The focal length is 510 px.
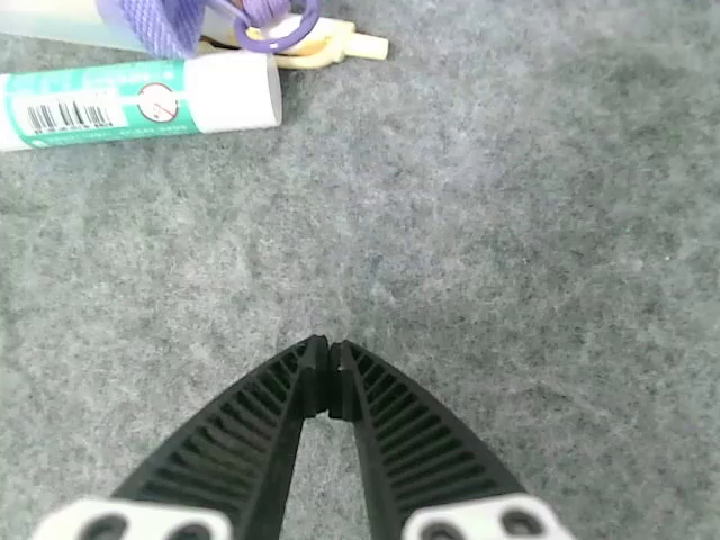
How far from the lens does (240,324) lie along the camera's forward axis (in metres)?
0.142

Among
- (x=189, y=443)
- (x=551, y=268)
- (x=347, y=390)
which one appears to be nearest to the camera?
(x=189, y=443)

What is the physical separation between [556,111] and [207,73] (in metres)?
0.097

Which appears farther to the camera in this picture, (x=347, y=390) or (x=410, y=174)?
(x=410, y=174)

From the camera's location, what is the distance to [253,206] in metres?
0.146

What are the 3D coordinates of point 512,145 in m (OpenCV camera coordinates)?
(0.040, -0.036, 0.145)

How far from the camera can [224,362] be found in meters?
0.140

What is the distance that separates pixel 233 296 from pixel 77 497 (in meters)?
0.068

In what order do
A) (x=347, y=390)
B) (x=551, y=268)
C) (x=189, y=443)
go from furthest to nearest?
(x=551, y=268)
(x=347, y=390)
(x=189, y=443)

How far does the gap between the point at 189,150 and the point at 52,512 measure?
0.351ft

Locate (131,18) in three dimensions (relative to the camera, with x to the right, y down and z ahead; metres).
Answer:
(-0.056, -0.059, 0.119)

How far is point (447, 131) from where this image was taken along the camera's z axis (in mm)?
146

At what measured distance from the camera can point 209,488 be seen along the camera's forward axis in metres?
0.082

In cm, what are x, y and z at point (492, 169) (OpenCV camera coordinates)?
(3.4, -2.9, 14.4)

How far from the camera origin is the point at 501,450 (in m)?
0.135

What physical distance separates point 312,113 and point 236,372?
3.05 inches

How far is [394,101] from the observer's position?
14.8 cm

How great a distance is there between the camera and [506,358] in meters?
0.137

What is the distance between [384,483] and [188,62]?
11.4 centimetres

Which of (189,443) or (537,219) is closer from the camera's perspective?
(189,443)

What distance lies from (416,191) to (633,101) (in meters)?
0.067

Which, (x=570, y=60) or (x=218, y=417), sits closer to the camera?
(x=218, y=417)

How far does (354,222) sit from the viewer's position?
0.472 feet
